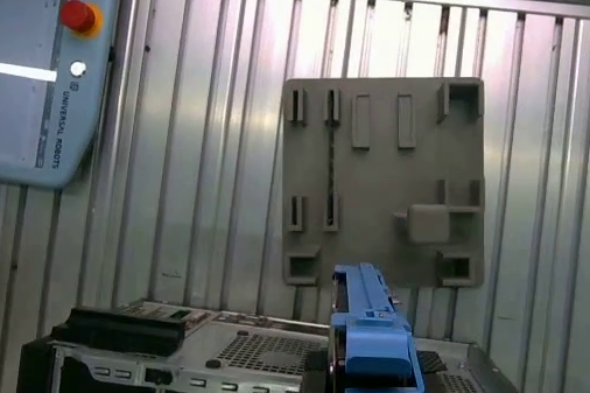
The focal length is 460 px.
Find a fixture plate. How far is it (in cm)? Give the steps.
Location: (383, 182)
Endpoints: (282, 182), (483, 182)
Apparent size = 483 − 282 = 201 px
Real size ≈ 20.1 cm
Depth = focal length × real size ÷ apparent size = 460 × 20.1 ÷ 201 = 46.0 cm
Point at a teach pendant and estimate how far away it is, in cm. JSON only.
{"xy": [26, 50], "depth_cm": 48.0}
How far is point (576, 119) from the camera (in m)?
0.482
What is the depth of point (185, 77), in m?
0.504
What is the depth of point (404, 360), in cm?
12.2
